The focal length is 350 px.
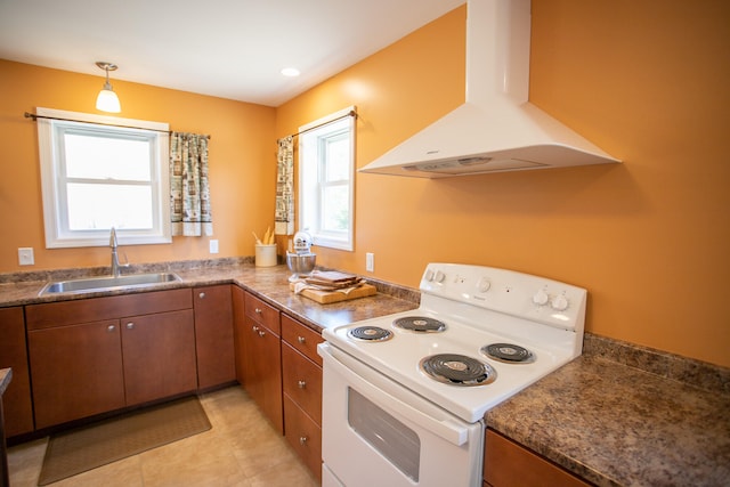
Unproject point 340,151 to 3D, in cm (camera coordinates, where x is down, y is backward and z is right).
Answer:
(-75, -285, -20)

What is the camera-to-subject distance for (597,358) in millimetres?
1227

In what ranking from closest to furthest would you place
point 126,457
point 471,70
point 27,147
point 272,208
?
point 471,70
point 126,457
point 27,147
point 272,208

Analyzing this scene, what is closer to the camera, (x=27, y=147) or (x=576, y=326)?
(x=576, y=326)

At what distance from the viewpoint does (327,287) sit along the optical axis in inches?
80.3

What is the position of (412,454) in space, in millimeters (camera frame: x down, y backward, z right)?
(656, -1092, 147)

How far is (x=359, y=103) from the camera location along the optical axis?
2.30m

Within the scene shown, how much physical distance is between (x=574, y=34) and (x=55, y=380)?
124 inches

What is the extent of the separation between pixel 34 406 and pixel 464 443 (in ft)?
8.26

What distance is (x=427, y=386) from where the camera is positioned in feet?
3.32

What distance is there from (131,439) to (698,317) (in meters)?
2.82

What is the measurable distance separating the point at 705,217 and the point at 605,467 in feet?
2.58

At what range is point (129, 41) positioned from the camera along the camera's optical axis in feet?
6.69

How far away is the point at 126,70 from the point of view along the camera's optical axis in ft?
8.04

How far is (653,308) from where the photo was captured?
1.12 meters

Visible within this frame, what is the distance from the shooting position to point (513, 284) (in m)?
1.42

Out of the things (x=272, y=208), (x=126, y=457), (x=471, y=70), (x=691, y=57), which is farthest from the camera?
(x=272, y=208)

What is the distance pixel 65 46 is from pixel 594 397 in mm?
3108

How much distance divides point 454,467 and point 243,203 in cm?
286

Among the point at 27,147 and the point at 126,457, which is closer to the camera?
the point at 126,457

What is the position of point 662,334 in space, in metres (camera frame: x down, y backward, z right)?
(0.29, -1.11, 0.93)

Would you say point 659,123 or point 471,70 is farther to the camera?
point 471,70

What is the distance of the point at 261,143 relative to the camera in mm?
3309
